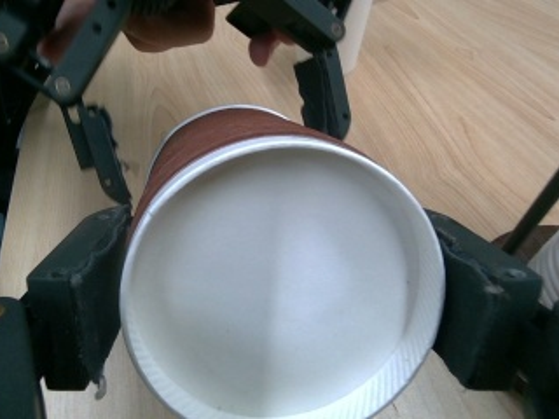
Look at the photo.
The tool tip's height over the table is 11.0 cm.
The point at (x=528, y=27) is 0.0 cm above the table.
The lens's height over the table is 20.3 cm.
